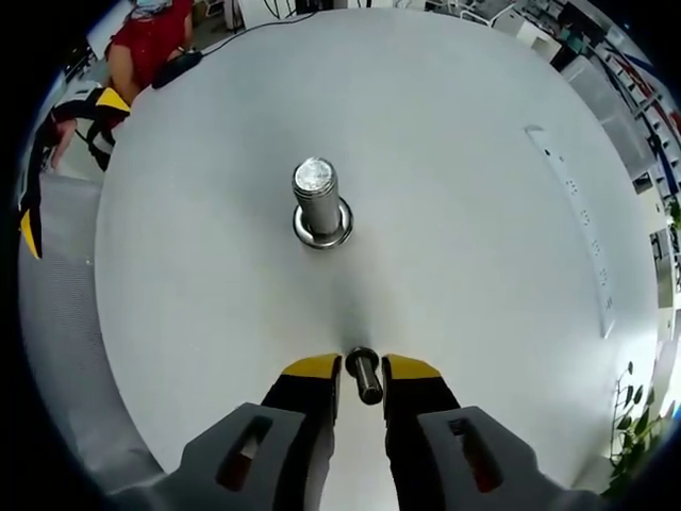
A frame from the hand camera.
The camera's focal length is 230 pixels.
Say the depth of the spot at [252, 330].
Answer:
137 millimeters
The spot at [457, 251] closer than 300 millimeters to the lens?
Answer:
yep
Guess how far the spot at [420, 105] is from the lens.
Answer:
179 millimeters
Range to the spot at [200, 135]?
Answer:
170 millimeters
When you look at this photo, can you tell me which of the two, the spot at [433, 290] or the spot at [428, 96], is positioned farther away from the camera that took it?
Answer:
the spot at [428, 96]
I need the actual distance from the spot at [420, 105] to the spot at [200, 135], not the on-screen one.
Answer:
226 millimeters
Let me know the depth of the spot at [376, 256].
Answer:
149 millimeters
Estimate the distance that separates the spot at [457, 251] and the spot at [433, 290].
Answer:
34 millimeters
